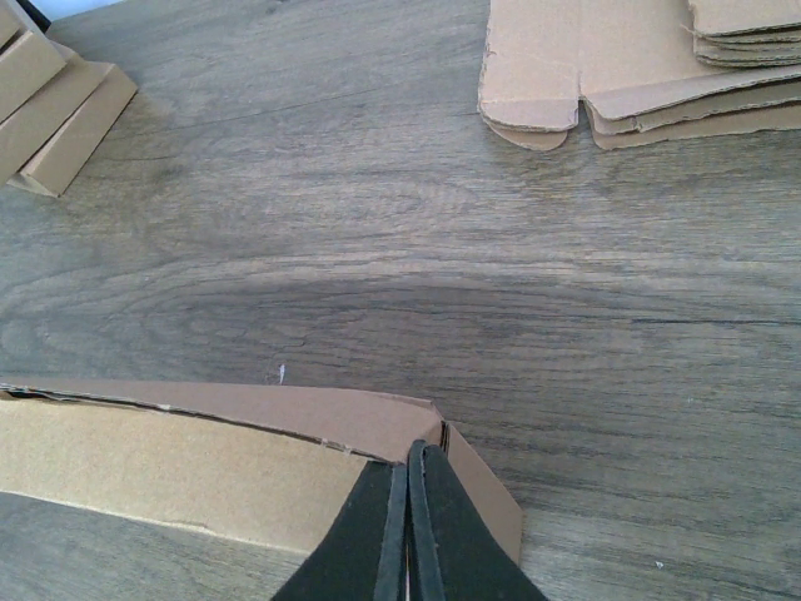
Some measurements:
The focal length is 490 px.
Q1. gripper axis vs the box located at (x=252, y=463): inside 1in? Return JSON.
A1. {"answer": false}

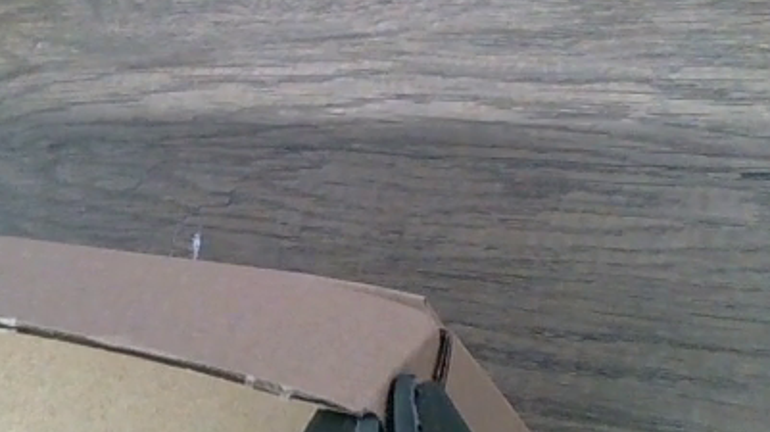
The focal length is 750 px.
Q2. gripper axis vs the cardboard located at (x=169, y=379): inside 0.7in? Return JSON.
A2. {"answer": false}

